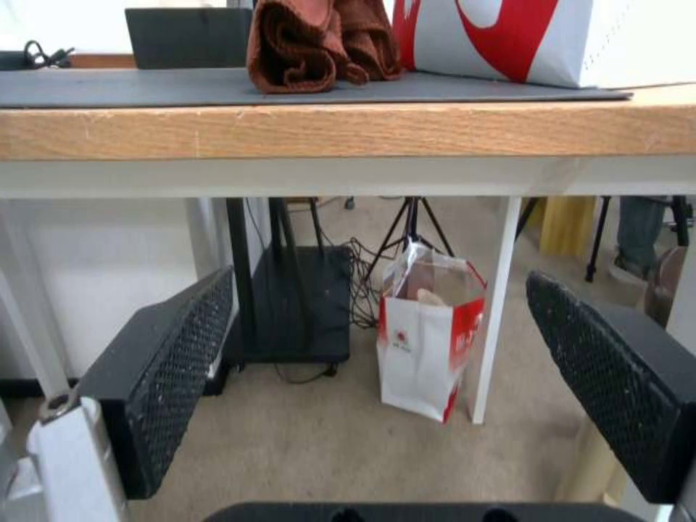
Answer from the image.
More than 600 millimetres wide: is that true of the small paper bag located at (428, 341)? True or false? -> false
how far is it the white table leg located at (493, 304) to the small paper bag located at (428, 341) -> 189 millimetres
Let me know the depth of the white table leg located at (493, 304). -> 944 millimetres
